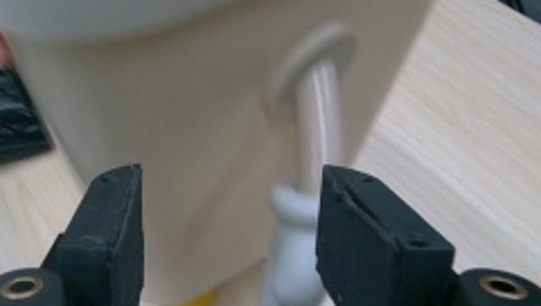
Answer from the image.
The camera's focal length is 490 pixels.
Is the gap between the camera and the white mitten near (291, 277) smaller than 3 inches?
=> no
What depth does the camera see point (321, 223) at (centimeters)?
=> 9.9 centimeters
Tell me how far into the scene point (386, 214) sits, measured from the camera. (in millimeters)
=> 84 millimeters
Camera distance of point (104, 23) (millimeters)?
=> 90 millimeters
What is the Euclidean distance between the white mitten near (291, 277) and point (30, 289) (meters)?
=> 0.077 meters
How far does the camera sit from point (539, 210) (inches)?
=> 16.4 inches
